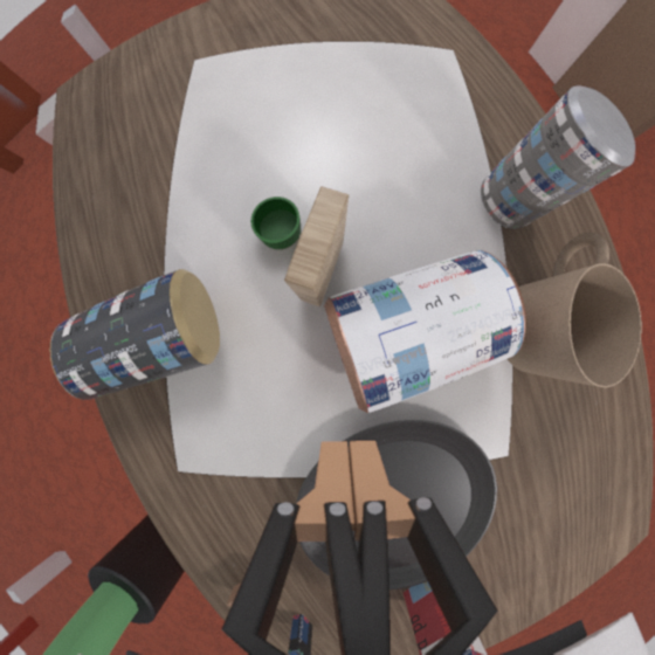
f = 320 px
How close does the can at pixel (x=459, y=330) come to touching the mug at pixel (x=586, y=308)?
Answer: roughly 0.013 meters
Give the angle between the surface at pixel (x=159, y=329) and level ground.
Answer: roughly 11°
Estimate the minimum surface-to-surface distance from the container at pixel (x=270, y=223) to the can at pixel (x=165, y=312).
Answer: roughly 0.050 meters
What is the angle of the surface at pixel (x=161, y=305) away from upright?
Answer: roughly 79°
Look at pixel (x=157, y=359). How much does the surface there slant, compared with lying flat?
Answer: roughly 42°
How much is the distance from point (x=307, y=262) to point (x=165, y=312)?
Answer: roughly 0.089 meters
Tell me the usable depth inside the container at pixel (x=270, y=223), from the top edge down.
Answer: roughly 0.020 meters
